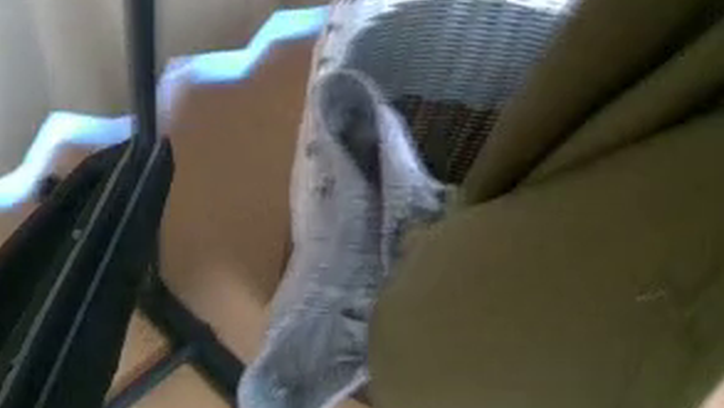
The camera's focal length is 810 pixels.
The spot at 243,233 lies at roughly 1036 millimetres from the camera.
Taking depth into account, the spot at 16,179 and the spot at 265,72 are 380 millimetres apart.
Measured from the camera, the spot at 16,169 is 994 millimetres away.
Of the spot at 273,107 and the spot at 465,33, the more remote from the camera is the spot at 273,107.
